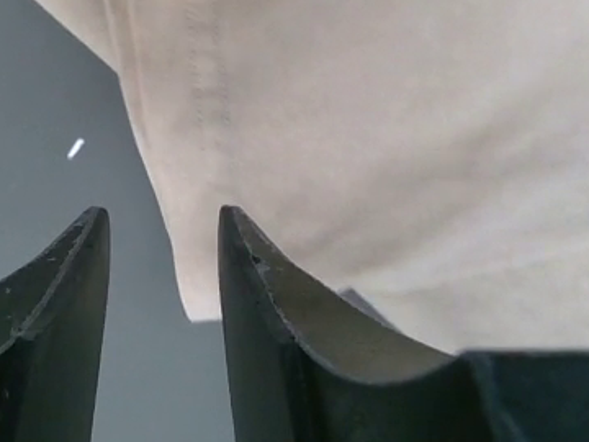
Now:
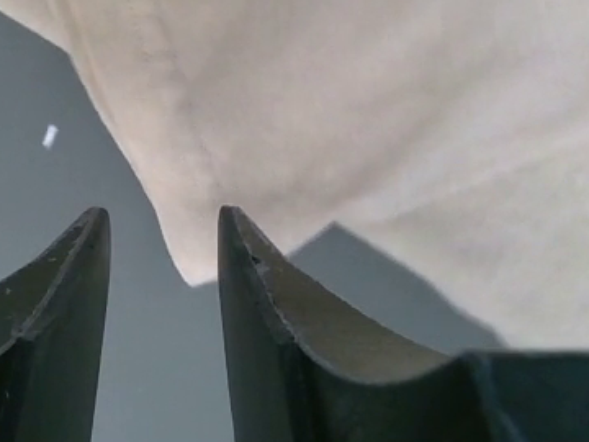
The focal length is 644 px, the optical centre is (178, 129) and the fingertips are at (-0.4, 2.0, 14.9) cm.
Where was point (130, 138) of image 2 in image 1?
[162, 168]
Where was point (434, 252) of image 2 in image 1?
[439, 328]
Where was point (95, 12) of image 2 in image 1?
[155, 38]
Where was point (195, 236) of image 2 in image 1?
[205, 271]
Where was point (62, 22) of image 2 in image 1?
[118, 41]
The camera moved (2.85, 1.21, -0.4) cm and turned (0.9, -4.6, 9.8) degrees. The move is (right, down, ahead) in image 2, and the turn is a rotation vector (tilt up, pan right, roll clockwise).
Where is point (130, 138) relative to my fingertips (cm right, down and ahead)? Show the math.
Match in image 1: (162, 168)
Lens distortion: small
With the camera's turn undone = (162, 168) rotated by (-0.9, 4.6, -9.8) degrees = (221, 176)
Shift in x = 221 - 130 = 91 px
Pixels from centre = 221 - 178 = 43 px
Depth = (focal length * move right - pixels from centre * move ahead) / shift = (644 * 2.85 - 43 * (-0.4)) / 91 = (1835.4 - (-17.2)) / 91 = 1852.6 / 91 = 20.4 cm
Right of the camera = (x - centre x) * depth / focal length = (130 - 178) * 20.4 / 644 = -1.5 cm
Down from the camera = (y - centre y) * depth / focal length = (138 - 129) * 20.4 / 644 = 0.3 cm
Offset = (right, down, depth) - fingertips = (-1.5, 0.3, 20.4) - (-0.4, 2.0, 14.9) = (-1.1, -1.7, 5.5) cm
Would the fingertips close on that exact spot? no
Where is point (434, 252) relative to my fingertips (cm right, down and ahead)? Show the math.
Match in image 1: (439, 328)
Lens distortion: small
With the camera's turn undone = (439, 328) rotated by (-0.9, 4.6, -9.8) degrees = (535, 293)
Shift in x = 535 - 434 = 101 px
Pixels from centre = 535 - 178 = 357 px
Depth = (focal length * move right - pixels from centre * move ahead) / shift = (644 * 2.85 - 357 * (-0.4)) / 101 = (1835.4 - (-142.8)) / 101 = 1978.2 / 101 = 19.6 cm
Right of the camera = (x - centre x) * depth / focal length = (434 - 178) * 19.6 / 644 = 7.8 cm
Down from the camera = (y - centre y) * depth / focal length = (252 - 129) * 19.6 / 644 = 3.7 cm
Offset = (right, down, depth) - fingertips = (7.8, 3.7, 19.6) - (-0.4, 2.0, 14.9) = (8.2, 1.7, 4.7) cm
Would the fingertips close on that exact spot? no
